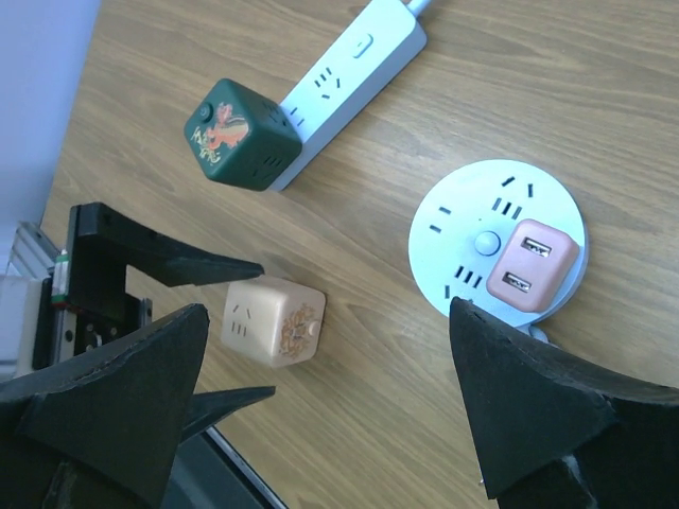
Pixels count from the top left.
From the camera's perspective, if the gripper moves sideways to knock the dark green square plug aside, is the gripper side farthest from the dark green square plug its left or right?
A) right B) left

A)

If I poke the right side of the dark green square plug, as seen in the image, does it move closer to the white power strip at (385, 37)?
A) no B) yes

A)

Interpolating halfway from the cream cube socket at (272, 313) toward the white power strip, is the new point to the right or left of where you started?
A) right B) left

A)

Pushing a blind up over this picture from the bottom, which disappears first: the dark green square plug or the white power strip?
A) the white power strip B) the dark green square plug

B)

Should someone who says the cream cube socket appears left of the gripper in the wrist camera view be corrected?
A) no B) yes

A)

